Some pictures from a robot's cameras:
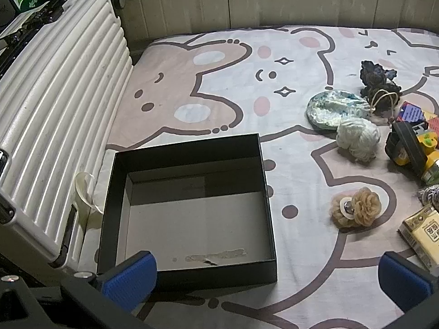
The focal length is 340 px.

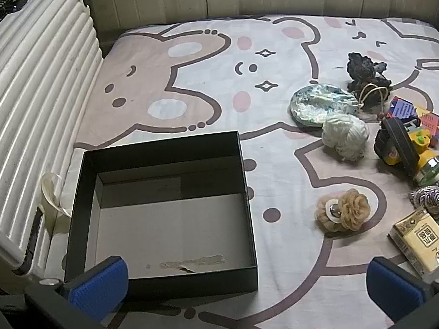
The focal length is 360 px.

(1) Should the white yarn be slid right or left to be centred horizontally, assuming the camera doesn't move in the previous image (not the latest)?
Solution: left
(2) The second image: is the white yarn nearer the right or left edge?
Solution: right
